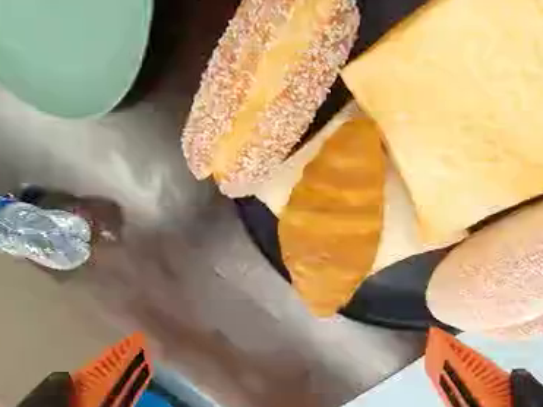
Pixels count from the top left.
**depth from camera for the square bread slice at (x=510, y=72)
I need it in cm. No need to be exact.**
16 centimeters

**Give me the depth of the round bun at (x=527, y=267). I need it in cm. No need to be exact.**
16 centimeters

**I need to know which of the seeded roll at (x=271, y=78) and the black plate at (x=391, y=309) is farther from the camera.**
the black plate

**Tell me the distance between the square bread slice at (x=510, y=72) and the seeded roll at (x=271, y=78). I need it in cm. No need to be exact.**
11 centimeters

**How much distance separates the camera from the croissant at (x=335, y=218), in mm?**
201 millimeters

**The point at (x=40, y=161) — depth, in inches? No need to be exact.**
16 inches

